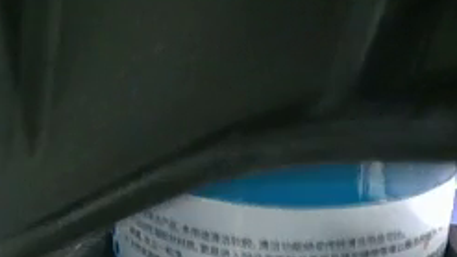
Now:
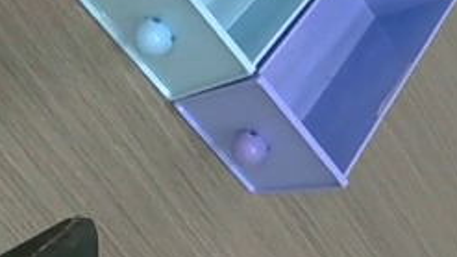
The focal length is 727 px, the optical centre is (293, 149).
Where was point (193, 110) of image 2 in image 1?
hidden
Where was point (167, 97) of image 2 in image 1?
hidden
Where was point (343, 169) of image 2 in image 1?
out of view
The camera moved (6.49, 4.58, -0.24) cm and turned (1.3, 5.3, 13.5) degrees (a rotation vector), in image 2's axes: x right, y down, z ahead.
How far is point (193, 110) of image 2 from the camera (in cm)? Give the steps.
In image 1: hidden, so can't triangulate
Estimated depth ≈ 38.5 cm
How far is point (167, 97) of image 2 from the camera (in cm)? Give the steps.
In image 1: hidden, so can't triangulate
Estimated depth ≈ 39.0 cm
